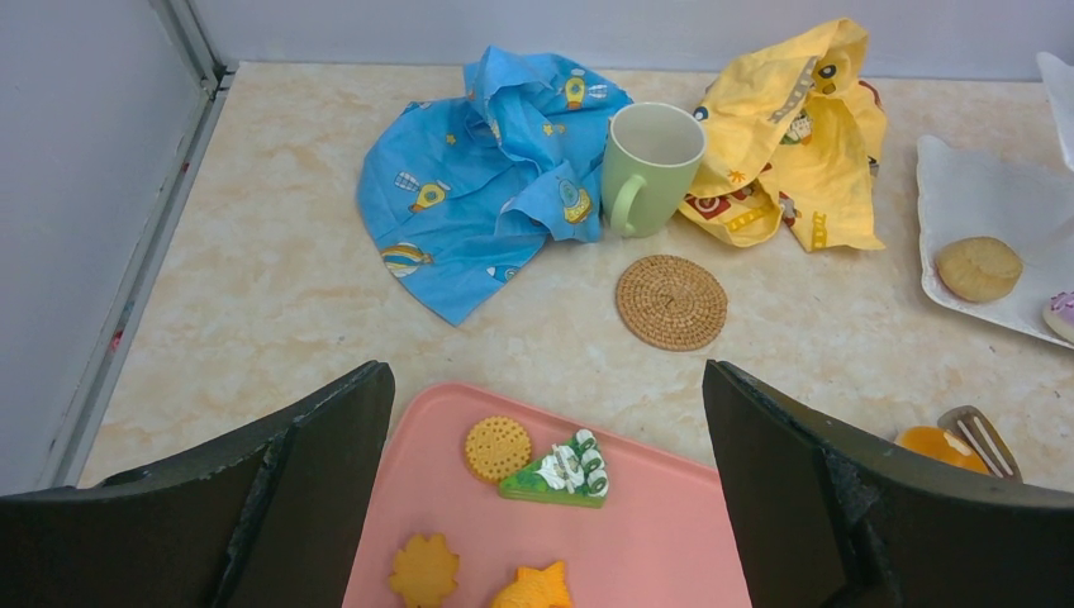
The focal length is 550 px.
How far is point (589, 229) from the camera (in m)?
0.49
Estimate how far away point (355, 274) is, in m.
0.48
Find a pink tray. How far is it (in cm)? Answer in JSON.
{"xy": [646, 551], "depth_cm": 36.7}
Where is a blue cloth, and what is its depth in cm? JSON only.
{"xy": [479, 184], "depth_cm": 52.4}
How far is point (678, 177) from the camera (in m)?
0.45
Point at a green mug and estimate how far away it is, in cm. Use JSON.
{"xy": [665, 139], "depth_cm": 48.6}
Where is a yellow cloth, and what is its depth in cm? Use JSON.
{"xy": [788, 113], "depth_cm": 51.3}
